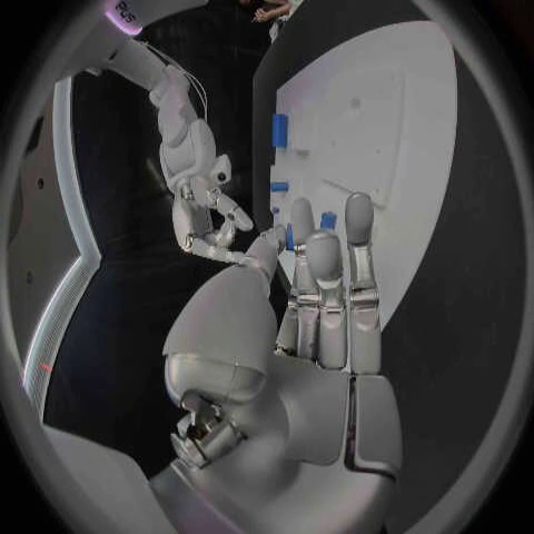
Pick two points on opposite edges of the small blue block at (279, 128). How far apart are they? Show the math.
True span ≈ 5.7 cm
Edge pixels: (278, 147), (280, 115)
Span in the image = √((280 - 278)² + (147 - 115)²) = 32 px
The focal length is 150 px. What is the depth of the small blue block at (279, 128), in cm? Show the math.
Depth = focal length × true span / span in the image = 150 × 5.7 / 32 = 26.7 cm
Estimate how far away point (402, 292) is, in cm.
11.1
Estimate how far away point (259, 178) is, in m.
0.54
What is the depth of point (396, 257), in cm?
11.4
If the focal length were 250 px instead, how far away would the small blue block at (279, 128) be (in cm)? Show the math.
Depth = focal length × true span / span in the image = 250 × 5.7 / 32 = 44.5 cm
